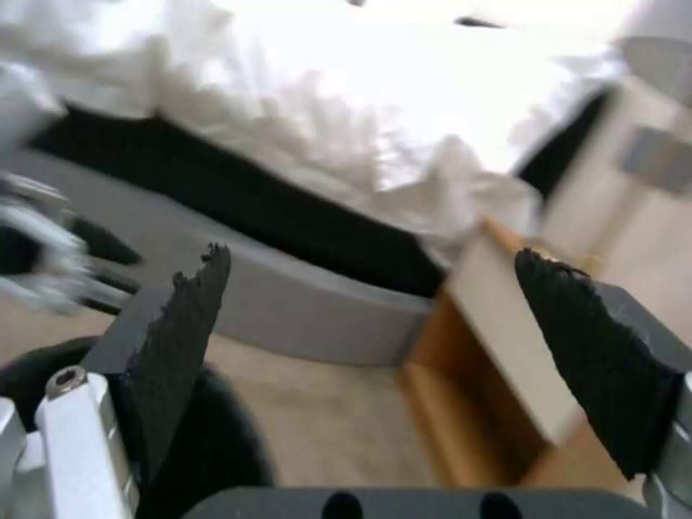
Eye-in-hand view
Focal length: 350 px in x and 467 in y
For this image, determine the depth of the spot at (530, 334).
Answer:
around 68.3cm
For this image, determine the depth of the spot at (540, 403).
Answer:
around 64.3cm
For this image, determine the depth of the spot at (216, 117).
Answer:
around 62.0cm
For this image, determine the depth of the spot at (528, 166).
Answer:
around 100.0cm
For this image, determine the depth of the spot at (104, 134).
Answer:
around 61.4cm
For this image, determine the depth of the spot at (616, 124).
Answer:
around 95.6cm
